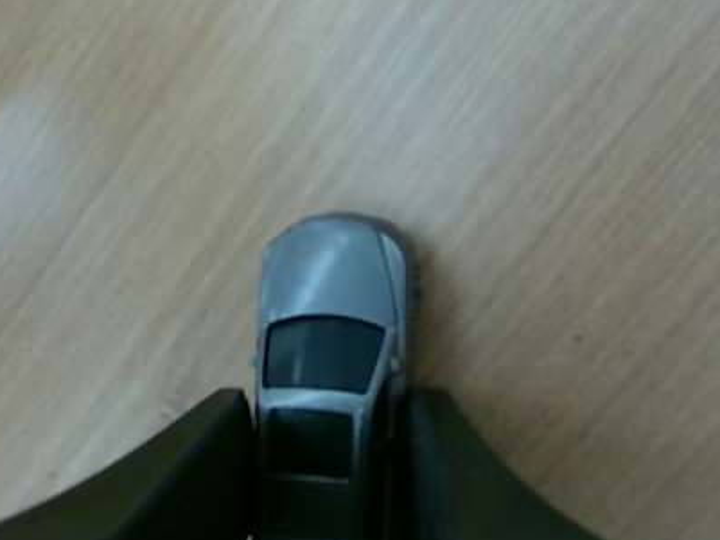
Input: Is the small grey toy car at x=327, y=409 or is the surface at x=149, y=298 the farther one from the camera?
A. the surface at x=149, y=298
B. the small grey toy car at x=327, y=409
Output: A
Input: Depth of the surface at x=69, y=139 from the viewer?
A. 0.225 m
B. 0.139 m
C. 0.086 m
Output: B
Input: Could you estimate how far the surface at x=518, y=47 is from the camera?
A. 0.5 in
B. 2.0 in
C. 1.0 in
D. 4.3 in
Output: D
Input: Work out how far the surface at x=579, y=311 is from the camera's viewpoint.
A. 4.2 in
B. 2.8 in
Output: A
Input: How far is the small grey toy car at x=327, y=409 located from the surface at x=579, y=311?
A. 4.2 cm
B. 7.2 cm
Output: A
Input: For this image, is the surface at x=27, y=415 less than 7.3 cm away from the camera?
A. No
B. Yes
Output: A
